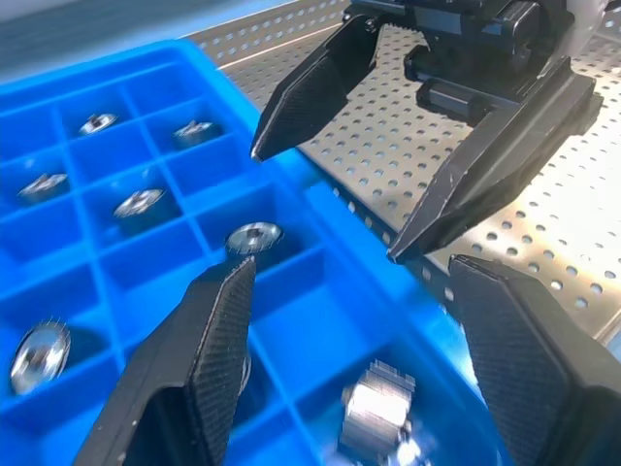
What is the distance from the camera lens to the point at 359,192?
288 millimetres

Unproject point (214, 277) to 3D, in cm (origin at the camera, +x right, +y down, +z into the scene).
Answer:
(-2.2, 1.0, 8.7)

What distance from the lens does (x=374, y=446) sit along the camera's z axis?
0.15 meters

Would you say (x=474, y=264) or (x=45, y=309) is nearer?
(x=474, y=264)

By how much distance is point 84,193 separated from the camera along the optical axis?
0.22 m

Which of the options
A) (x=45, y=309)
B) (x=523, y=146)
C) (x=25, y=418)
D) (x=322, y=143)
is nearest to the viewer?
(x=523, y=146)

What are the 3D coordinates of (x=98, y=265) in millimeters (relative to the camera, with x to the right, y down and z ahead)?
(-105, 16, 186)

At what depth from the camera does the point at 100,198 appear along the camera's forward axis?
0.745ft

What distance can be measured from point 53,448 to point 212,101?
0.708 feet

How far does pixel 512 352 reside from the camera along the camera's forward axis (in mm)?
74

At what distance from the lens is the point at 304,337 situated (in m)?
0.19

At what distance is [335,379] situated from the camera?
0.15m

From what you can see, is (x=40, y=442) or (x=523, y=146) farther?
(x=40, y=442)

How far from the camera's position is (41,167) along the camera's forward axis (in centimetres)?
24.3

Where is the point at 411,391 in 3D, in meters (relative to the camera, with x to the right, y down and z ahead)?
(0.041, 0.064, 0.153)

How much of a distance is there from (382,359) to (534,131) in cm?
10.5

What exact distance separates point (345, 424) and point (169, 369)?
0.11 meters

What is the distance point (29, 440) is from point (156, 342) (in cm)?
14.5

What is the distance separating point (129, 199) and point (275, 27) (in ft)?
1.11

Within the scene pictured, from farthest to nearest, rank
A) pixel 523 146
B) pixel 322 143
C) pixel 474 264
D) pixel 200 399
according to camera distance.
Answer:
1. pixel 322 143
2. pixel 523 146
3. pixel 474 264
4. pixel 200 399

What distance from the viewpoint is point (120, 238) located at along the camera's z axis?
0.748 ft

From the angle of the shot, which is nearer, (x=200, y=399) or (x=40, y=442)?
(x=200, y=399)

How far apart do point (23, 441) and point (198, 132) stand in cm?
19.3
